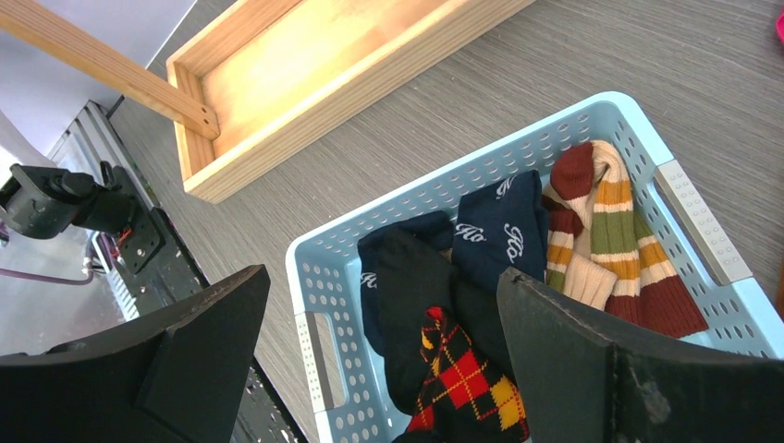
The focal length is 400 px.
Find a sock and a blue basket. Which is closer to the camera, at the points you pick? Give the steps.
Sock: at (502, 214), depth ≈ 32.1 cm
Blue basket: at (608, 119), depth ≈ 28.6 cm
Compare the depths: 28.6 < 32.1
Closer: blue basket
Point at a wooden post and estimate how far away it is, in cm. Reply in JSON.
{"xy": [30, 22], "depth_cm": 36.1}
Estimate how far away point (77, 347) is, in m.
0.074
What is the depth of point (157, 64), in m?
0.691
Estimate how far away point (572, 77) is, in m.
0.372
